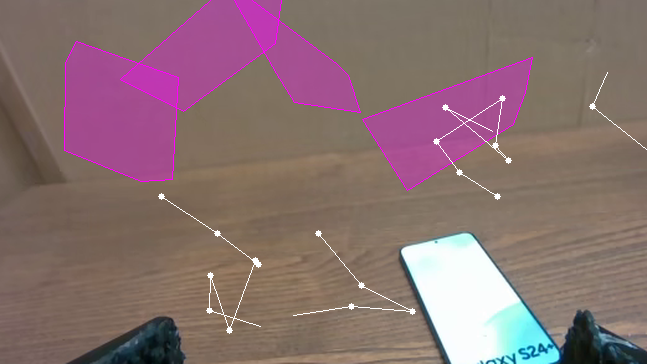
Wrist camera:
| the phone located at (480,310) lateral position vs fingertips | 7.8 cm right |
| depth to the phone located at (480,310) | 30.8 cm |
